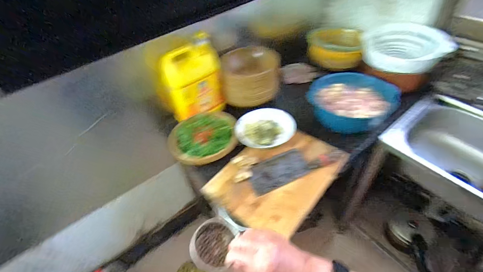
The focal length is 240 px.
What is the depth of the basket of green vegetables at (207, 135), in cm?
79.7
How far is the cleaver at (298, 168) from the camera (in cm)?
71.5
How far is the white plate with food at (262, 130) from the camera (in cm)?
79.7
